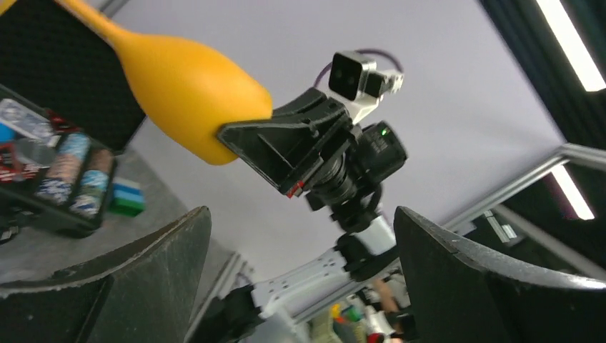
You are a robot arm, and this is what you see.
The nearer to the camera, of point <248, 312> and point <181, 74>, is point <181, 74>.
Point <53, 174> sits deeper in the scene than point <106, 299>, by 44.4 centimetres.
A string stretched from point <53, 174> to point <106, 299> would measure 58.6 centimetres.
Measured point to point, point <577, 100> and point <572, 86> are 12.7 centimetres apart.
